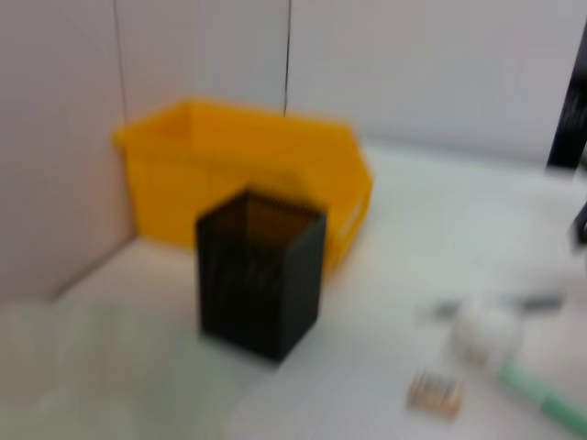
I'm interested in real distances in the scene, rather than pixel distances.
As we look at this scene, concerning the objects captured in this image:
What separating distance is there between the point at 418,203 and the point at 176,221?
32.3cm

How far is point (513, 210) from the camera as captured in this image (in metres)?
0.698

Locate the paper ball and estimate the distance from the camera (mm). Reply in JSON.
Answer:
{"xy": [486, 335], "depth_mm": 443}

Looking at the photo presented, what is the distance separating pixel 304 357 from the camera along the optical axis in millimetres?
434

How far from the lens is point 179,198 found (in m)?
0.513

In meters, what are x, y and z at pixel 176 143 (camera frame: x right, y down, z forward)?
(-0.119, -0.084, 0.598)

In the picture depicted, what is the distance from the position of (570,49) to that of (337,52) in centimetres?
31.4

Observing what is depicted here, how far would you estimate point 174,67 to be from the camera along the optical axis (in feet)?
1.946

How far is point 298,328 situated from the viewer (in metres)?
0.428

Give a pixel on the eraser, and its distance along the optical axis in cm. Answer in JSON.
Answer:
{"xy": [436, 393], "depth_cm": 39.5}

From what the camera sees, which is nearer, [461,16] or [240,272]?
[240,272]

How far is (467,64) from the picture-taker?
0.791 metres

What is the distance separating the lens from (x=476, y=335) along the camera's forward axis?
44.5cm

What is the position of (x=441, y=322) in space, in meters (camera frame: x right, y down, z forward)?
(0.132, 0.086, 0.482)

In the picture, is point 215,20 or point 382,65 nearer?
point 215,20

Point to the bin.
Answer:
(249, 156)

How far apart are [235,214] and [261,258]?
0.079 meters

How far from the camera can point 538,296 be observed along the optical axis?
52.9 centimetres

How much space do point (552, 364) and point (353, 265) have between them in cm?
19.7

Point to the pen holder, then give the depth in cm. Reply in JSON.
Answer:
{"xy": [261, 276], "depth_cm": 37.0}

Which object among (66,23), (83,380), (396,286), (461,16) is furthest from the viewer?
(461,16)
